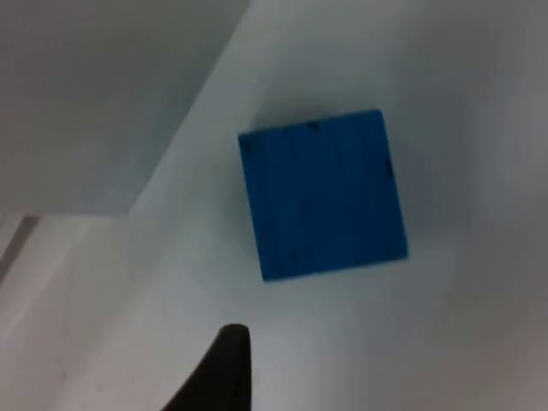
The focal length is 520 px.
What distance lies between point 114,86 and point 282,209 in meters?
0.064

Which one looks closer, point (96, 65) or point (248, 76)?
point (96, 65)

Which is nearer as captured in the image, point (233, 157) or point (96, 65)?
point (96, 65)

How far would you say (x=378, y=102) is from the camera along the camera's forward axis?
22.5 centimetres

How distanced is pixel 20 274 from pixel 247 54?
135 millimetres

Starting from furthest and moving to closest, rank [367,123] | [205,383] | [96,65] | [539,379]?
[539,379] > [367,123] > [96,65] > [205,383]

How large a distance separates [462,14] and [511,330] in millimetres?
136

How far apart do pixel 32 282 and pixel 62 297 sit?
1.4cm

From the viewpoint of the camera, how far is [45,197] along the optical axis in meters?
0.146

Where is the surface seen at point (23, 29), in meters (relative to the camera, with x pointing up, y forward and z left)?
(0.037, 0.102, 0.048)

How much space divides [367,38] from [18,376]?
8.14 inches

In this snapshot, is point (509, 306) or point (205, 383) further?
point (509, 306)

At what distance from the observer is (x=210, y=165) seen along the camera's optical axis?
0.225 metres

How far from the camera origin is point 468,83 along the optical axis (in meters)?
0.225

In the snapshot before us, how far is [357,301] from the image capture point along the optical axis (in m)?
0.221

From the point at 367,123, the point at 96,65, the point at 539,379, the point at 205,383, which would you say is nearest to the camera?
the point at 205,383

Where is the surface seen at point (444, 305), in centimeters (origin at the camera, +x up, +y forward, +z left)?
(-3.6, 22.0, -7.2)

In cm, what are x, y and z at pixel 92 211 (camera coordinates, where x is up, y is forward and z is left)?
(0.3, 18.6, 6.4)

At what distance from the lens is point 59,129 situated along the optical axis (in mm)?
133

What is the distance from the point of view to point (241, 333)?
0.363 feet

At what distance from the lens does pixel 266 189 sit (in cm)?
17.4

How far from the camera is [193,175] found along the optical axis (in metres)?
0.225

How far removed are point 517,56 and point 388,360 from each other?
5.54 inches
